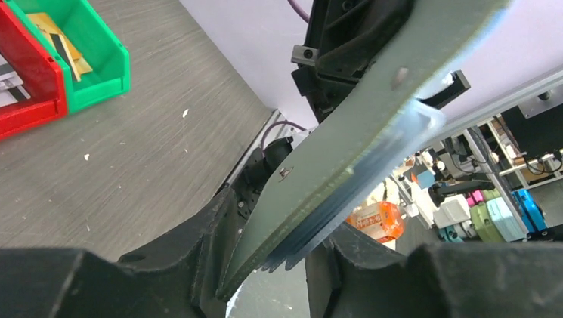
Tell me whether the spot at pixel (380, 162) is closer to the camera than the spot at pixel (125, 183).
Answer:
Yes
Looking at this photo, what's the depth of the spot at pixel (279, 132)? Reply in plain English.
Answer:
About 0.917 metres from the camera.
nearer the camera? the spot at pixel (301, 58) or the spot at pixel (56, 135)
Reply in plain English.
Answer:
The spot at pixel (301, 58), I think.
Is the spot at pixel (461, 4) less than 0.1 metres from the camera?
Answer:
Yes
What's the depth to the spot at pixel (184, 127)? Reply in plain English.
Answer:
It's about 0.641 metres away.
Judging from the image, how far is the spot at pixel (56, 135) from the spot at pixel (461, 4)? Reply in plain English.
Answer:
Around 0.509 metres, point to point.
